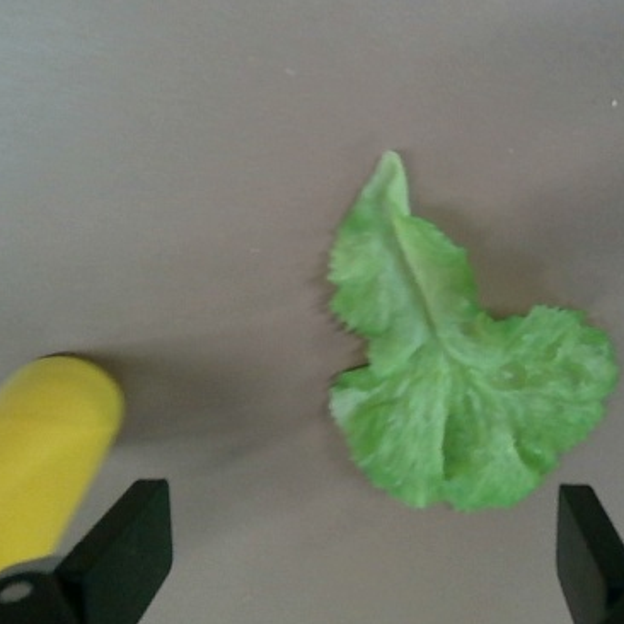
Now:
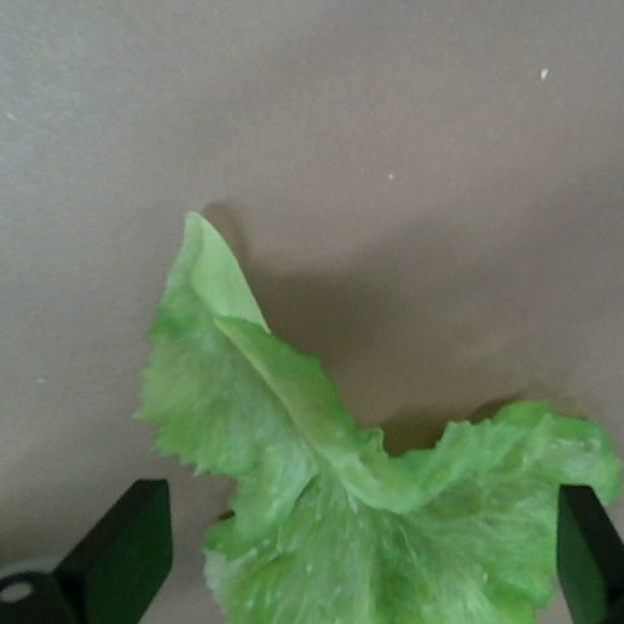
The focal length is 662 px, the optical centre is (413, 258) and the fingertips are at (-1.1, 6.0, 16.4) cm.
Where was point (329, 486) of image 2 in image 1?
[429, 354]
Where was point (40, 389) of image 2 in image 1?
[250, 259]
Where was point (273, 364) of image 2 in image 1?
[432, 252]
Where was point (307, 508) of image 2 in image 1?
[413, 366]
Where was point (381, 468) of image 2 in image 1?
[483, 331]
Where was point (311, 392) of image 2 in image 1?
[450, 276]
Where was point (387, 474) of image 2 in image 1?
[486, 337]
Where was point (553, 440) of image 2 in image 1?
[578, 344]
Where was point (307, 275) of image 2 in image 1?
[446, 206]
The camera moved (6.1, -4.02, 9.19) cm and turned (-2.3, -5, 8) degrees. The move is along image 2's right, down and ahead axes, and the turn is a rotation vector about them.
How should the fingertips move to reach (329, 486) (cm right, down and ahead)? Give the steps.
Same point in image 1: (429, 354)
Lens distortion: small
With the camera's turn undone = (429, 354) rotated by (2.3, 5, -8) degrees = (498, 320)
Shift in x = 498 − 329 = 169 px
Pixels from centre = 498 − 413 = 85 px
Depth = (focal length × move right − pixels from centre × move ahead) / shift = (662 × 6.1 − 85 × 9.19) / 169 = (4038.2 − 781.15) / 169 = 3257.05 / 169 = 19.3 cm
Right of the camera = (x − centre x) × depth / focal length = (329 − 413) × 19.3 / 662 = -2.4 cm
Down from the camera = (y − centre y) × depth / focal length = (486 − 258) × 19.3 / 662 = 6.6 cm
Offset = (right, down, depth) − fingertips = (-2.4, 6.6, 19.3) − (-1.1, 6.0, 16.4) = (-1.3, 0.6, 2.9) cm
If I closed now, would that point be between the fingertips? no
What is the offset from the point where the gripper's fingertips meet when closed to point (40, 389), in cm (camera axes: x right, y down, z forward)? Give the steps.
Same point in image 1: (250, 259)
Lens distortion: small
With the camera's turn undone = (250, 259) rotated by (2.3, 5, -8) degrees = (310, 251)
Shift in x = 310 − 40 = 270 px
Pixels from centre = 310 − 413 = -103 px
Depth = (focal length × move right − pixels from centre × move ahead) / shift = (662 × 6.1 − (-103) × 9.19) / 270 = (4038.2 − (-946.57)) / 270 = 4984.77 / 270 = 18.5 cm
Right of the camera ≈ -10.6 cm
Down from the camera ≈ 3.7 cm
Offset = (right, down, depth) − fingertips = (-10.6, 3.7, 18.5) − (-1.1, 6.0, 16.4) = (-9.5, -2.3, 2.1) cm
If I closed now, would that point be between the fingertips? no
